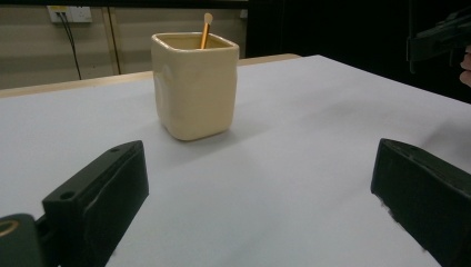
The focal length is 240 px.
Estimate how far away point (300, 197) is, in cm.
23.4
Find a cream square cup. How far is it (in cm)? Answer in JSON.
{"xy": [192, 83], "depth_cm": 24.8}
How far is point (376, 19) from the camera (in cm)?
105.0
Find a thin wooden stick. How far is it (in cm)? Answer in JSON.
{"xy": [206, 30], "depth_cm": 30.2}
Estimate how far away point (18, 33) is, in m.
1.06
